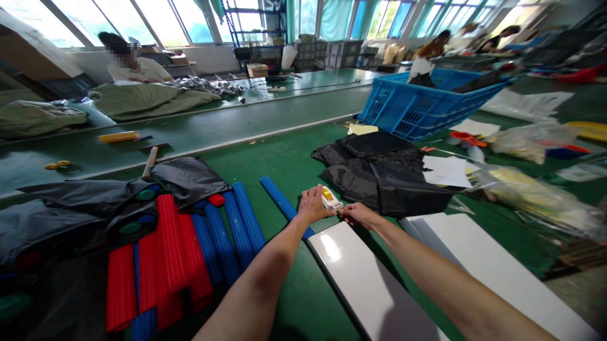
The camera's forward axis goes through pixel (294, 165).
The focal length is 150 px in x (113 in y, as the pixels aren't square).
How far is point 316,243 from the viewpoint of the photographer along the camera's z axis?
0.65 metres

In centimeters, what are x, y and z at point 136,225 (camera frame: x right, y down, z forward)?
(-41.5, 20.9, 38.2)

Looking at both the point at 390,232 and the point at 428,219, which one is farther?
the point at 428,219

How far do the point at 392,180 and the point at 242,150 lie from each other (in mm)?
677

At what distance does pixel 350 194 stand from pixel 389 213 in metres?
0.14

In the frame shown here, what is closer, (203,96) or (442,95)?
(442,95)

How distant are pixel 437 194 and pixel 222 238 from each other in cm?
67.7

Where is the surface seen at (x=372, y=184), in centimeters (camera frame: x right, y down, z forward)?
(28.0, 8.6, 51.3)

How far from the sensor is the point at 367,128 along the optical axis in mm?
890

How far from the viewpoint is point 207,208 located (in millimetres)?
473

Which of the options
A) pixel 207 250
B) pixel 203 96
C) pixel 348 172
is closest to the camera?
pixel 207 250

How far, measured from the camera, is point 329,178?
0.56 m

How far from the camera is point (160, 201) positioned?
423mm

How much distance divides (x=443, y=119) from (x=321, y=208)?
81.9 centimetres

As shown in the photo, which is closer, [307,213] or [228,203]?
[307,213]

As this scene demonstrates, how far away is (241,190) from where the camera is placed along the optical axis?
1.738ft

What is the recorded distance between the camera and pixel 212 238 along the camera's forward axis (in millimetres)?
403

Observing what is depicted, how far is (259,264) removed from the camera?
0.25 metres

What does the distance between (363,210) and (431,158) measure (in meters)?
0.54

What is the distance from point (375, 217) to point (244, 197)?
1.329 ft

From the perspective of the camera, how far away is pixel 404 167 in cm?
60.9

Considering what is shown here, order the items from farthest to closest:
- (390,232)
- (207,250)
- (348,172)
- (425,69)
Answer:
(425,69) > (348,172) > (207,250) > (390,232)

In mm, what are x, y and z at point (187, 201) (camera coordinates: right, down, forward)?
(-322, 141, 441)
